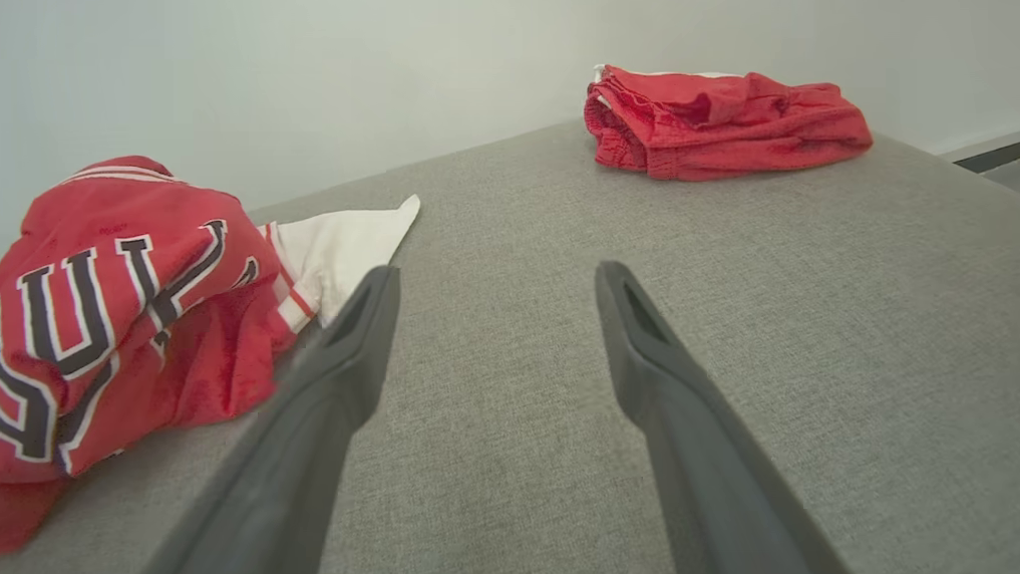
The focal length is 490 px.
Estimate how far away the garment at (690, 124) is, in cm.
32.3
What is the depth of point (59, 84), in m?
0.53
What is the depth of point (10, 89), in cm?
51.9
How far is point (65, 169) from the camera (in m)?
0.57
